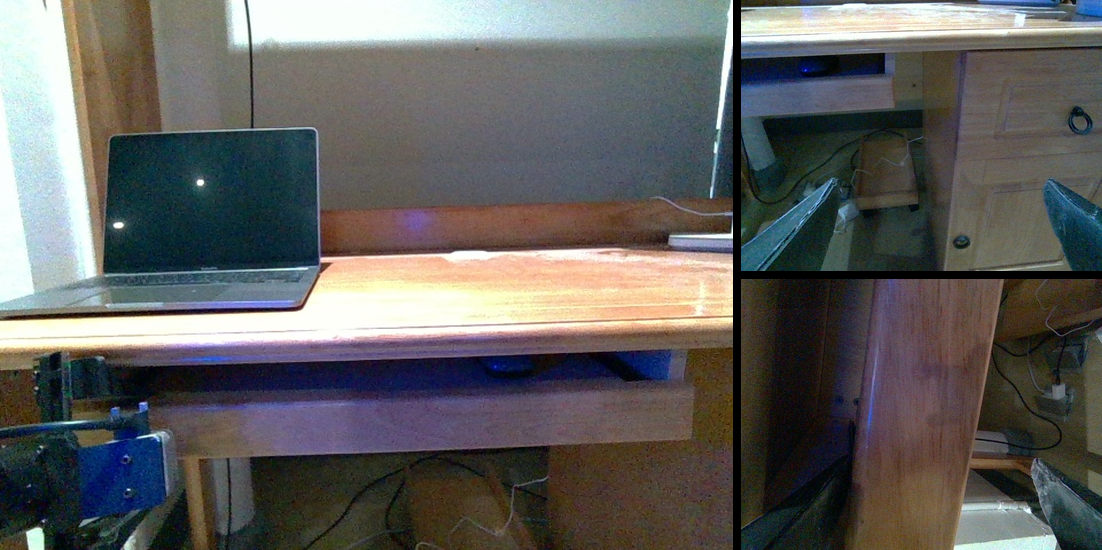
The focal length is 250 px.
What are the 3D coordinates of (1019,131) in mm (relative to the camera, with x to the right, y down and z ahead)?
(165, -8, 424)

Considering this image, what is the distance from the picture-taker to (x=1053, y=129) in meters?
0.427

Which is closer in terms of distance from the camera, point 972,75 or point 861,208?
point 972,75

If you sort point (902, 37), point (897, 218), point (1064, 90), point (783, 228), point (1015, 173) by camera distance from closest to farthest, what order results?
1. point (783, 228)
2. point (902, 37)
3. point (1064, 90)
4. point (1015, 173)
5. point (897, 218)

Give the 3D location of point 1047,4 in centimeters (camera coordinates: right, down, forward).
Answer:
(30.8, -32.3, 60.9)

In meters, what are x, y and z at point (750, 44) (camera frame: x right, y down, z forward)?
(-0.209, -0.112, 0.301)

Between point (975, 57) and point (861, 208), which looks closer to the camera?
point (975, 57)

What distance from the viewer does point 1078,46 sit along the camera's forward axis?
0.349 metres

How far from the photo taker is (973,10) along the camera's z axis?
21.21 inches

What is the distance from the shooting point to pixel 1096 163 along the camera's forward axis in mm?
483

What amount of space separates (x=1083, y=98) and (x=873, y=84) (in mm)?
327

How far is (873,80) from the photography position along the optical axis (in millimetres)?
350

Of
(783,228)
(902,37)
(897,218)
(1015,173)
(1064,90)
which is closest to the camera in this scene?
(783,228)

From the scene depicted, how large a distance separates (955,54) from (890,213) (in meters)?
0.910

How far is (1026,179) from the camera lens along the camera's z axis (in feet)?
1.621

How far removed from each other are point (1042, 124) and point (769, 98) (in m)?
0.422

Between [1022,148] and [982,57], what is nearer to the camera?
[982,57]

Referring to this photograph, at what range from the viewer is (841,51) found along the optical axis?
12.37 inches

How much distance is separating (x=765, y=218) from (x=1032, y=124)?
120.3 cm

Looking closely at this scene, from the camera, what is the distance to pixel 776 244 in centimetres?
6.5

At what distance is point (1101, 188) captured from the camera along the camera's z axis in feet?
1.732

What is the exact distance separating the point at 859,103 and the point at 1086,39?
322 millimetres

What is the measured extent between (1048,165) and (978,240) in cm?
25.1
